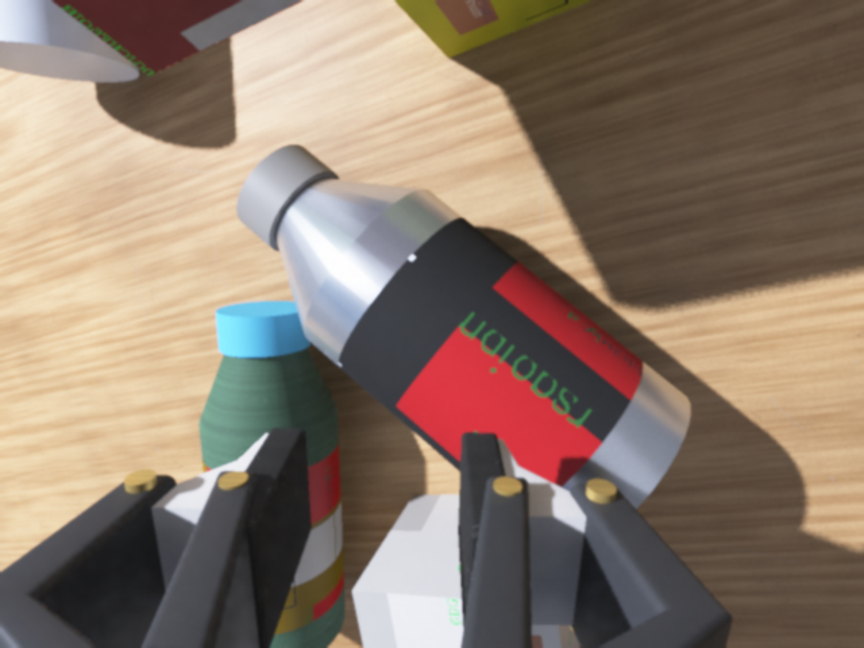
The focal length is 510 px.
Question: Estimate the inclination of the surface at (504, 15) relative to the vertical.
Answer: 0°

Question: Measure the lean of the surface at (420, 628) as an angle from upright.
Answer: 90°

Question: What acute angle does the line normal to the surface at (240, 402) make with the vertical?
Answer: 24°

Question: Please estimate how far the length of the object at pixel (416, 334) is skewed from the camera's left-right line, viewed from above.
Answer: 37°

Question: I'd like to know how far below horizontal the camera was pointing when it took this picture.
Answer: 69°

